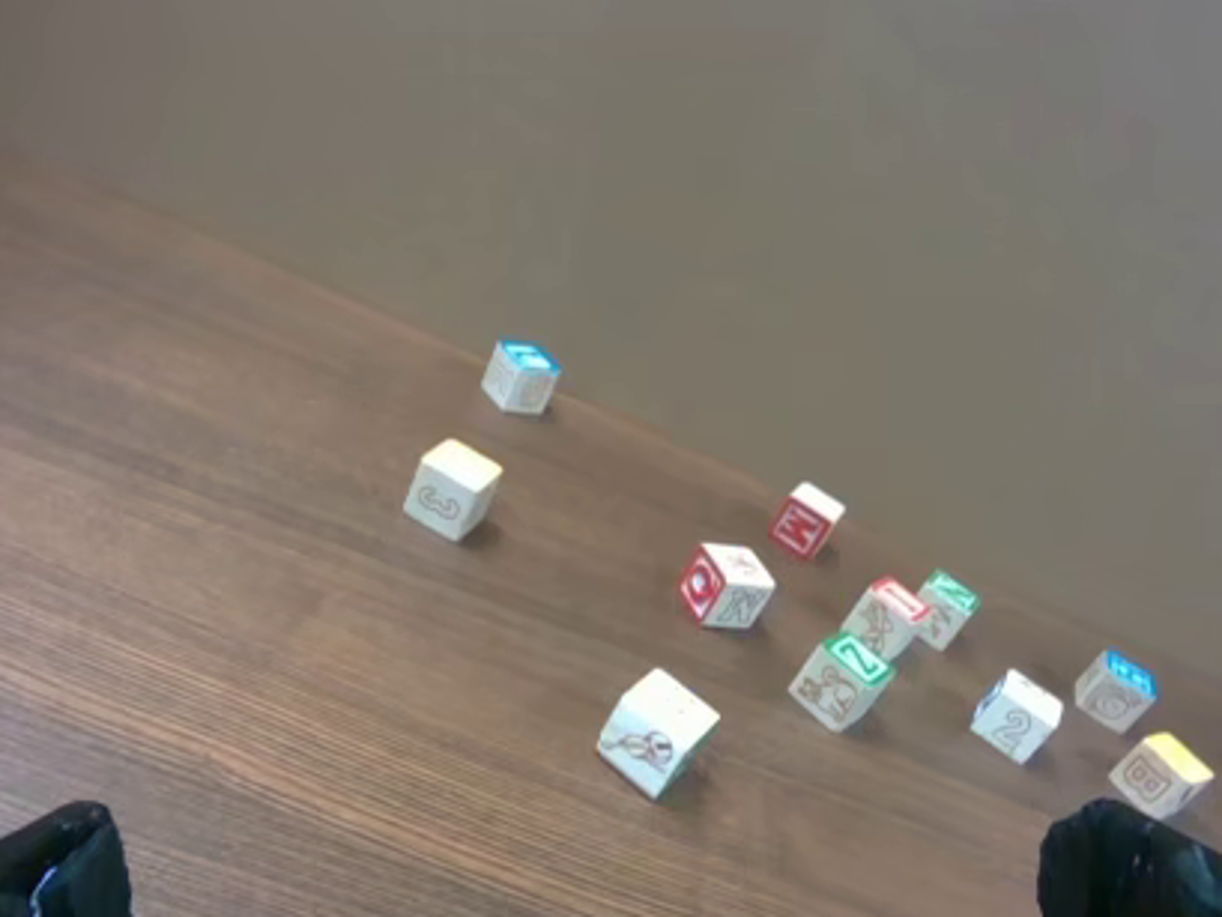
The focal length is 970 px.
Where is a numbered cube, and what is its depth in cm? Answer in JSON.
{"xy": [664, 721], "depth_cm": 34.7}
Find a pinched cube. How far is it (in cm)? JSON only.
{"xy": [844, 682], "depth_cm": 43.2}
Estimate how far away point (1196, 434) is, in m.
0.59
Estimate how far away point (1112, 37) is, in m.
0.50
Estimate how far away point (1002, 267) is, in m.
0.56
